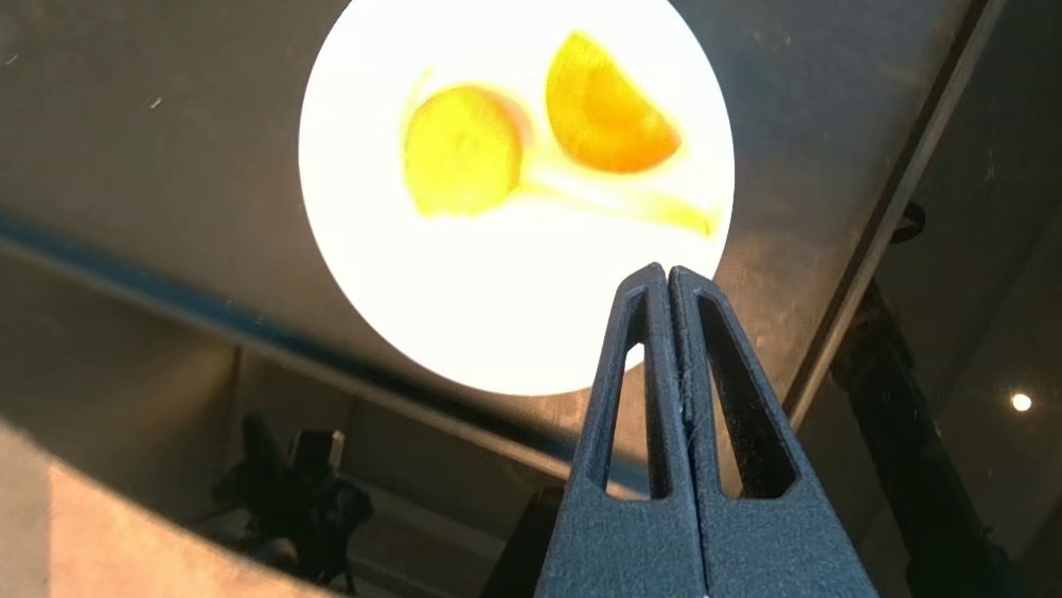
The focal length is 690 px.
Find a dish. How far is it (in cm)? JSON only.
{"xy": [499, 302], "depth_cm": 20.9}
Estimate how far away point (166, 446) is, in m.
0.308
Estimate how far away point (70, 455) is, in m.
0.319
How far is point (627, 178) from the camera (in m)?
0.209
